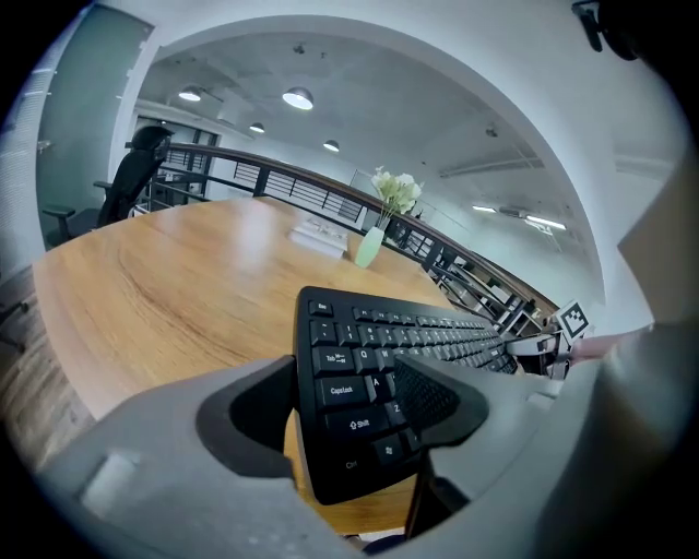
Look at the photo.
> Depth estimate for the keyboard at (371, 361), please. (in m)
0.103
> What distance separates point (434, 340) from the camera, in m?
0.130
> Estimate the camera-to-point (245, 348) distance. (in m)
0.159
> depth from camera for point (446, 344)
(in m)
0.134
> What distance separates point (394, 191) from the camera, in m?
0.423
